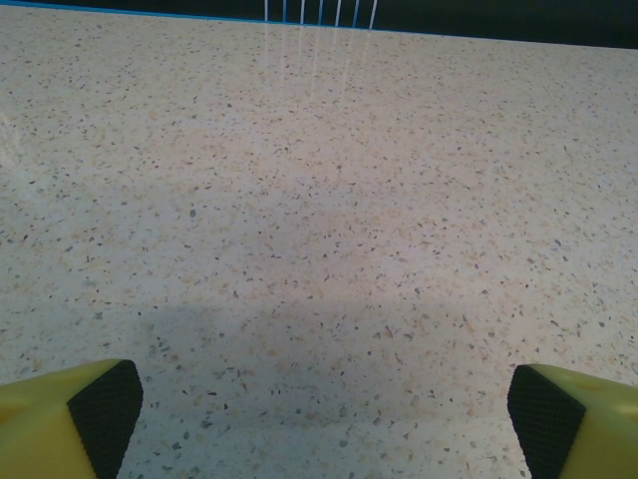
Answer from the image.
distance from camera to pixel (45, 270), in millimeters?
183 millimeters
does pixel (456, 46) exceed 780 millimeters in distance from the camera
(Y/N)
N
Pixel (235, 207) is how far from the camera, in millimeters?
220 millimeters
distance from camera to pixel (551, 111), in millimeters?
321 millimeters
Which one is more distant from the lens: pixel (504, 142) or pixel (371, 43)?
pixel (371, 43)
